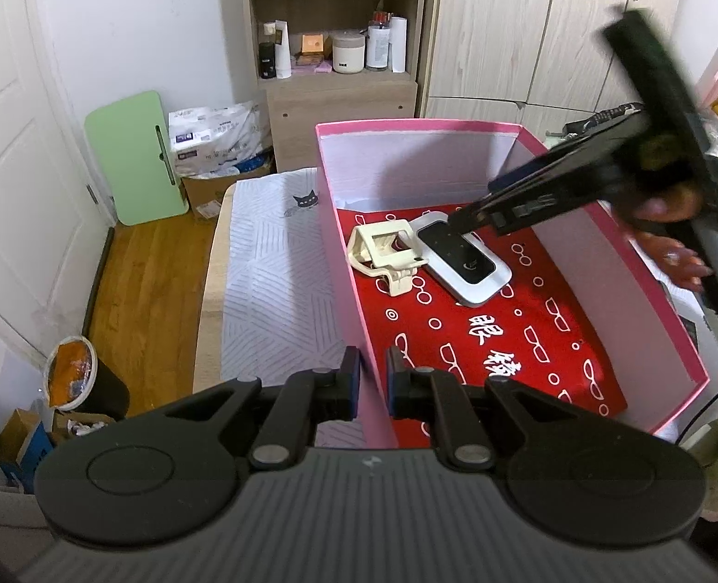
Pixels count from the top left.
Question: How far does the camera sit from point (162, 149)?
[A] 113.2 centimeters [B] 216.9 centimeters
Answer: [A]

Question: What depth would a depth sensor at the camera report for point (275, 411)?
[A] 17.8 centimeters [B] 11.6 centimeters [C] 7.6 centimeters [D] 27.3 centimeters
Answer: [C]

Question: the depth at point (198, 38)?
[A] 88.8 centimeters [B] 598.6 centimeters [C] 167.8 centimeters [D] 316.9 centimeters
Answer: [A]

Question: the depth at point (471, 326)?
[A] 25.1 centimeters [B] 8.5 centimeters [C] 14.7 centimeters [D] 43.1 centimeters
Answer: [A]

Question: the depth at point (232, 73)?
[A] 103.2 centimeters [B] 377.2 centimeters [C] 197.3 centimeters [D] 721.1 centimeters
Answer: [A]

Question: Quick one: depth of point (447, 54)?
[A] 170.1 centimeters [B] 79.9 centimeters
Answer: [B]

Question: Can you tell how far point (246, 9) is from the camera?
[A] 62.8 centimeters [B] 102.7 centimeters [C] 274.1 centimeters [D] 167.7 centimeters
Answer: [A]

